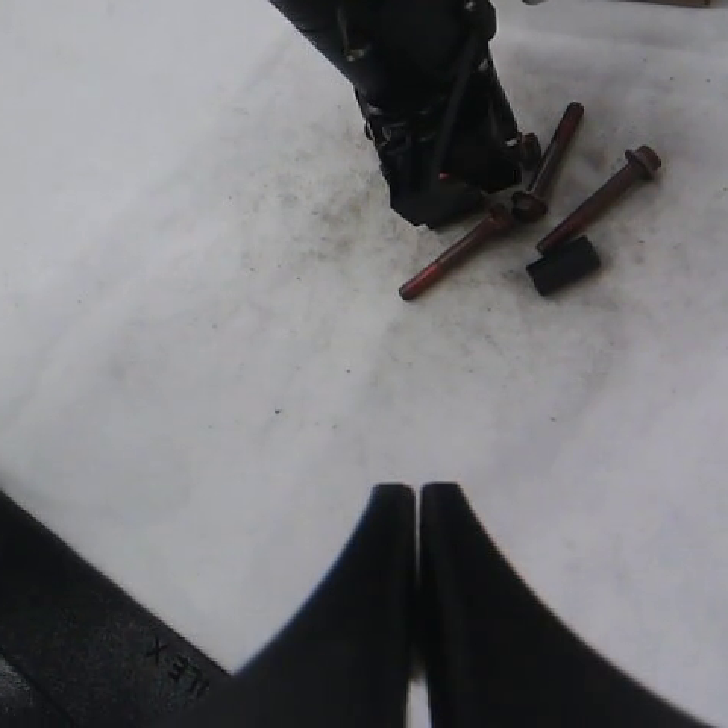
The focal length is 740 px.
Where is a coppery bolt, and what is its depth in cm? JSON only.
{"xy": [643, 166], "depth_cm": 38.1}
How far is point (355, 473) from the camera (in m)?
0.391
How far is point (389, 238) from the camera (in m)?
0.439
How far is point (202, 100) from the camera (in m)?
0.549
